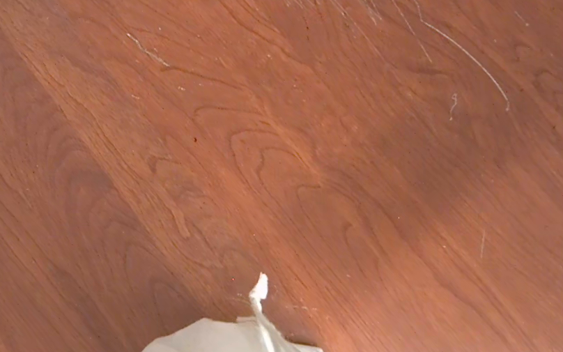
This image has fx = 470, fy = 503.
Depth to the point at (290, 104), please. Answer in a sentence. Along the camera's viewing axis, the point at (290, 104) is 450 millimeters out.
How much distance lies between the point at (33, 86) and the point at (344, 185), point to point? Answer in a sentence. A straight line from the point at (33, 86) to the point at (344, 185) would be 299 millimeters long.
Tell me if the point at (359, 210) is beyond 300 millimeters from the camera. yes
